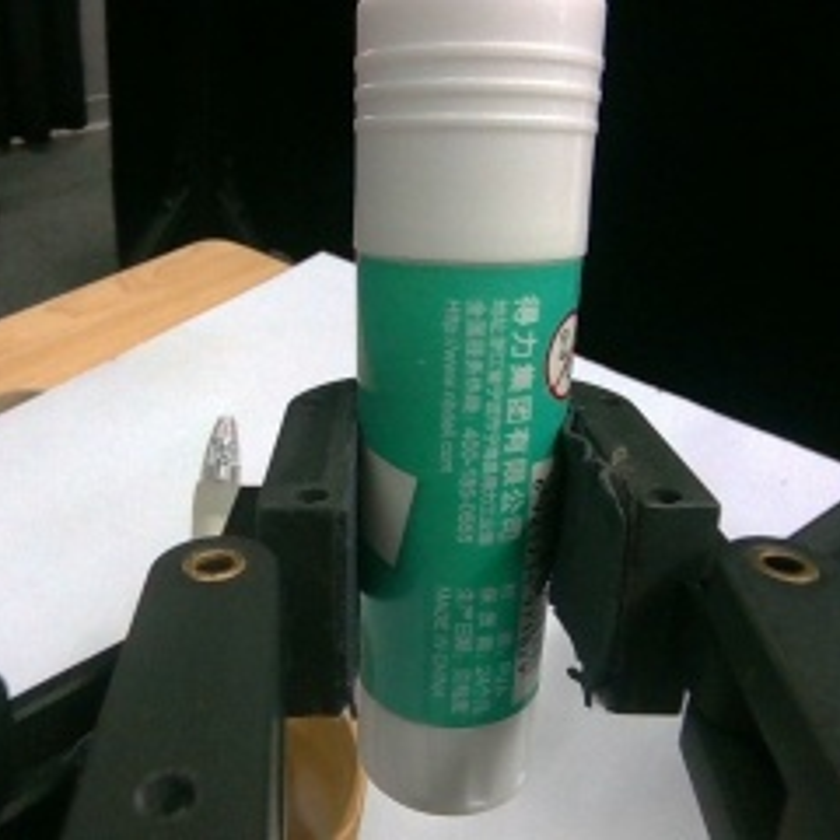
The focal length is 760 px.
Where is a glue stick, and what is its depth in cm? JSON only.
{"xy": [477, 68], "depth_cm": 7.6}
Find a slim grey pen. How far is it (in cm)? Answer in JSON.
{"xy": [225, 463], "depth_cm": 17.9}
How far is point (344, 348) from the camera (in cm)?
44.9
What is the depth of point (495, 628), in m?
0.094
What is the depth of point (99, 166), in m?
2.222
